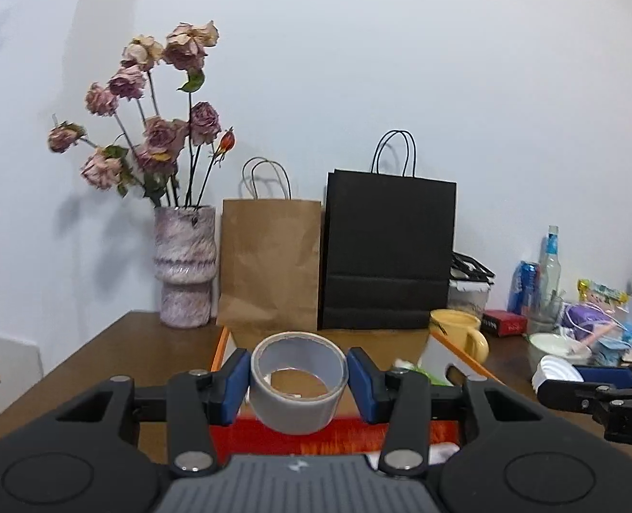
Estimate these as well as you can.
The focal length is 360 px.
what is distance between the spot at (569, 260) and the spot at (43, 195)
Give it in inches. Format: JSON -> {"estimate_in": 56.4}
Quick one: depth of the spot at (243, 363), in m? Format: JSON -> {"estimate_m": 0.131}
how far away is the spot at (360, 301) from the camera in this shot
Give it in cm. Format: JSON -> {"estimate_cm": 69.2}
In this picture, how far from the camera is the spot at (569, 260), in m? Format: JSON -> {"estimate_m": 0.830}
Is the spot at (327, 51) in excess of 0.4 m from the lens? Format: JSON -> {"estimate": true}
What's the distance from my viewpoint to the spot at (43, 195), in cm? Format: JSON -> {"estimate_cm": 72.1}
